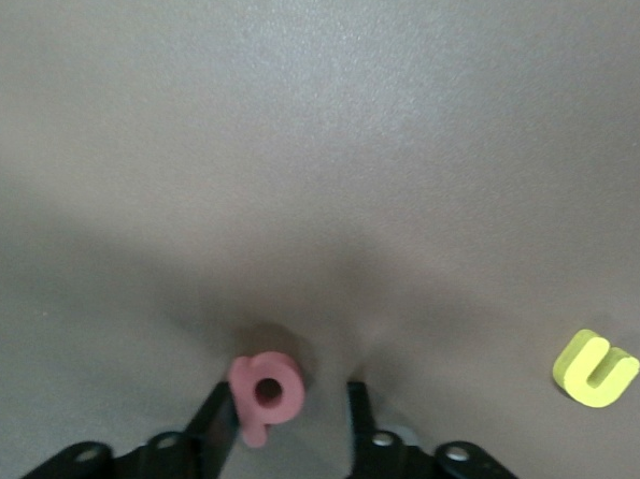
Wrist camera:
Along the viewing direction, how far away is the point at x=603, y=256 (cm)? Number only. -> 14.4
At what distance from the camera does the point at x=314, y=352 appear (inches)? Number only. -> 5.8
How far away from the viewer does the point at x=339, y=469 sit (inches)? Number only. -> 6.1
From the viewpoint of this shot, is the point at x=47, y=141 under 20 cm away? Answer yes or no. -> yes
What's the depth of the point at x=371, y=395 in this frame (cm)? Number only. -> 15.0
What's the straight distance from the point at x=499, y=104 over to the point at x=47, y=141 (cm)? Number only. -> 14.7
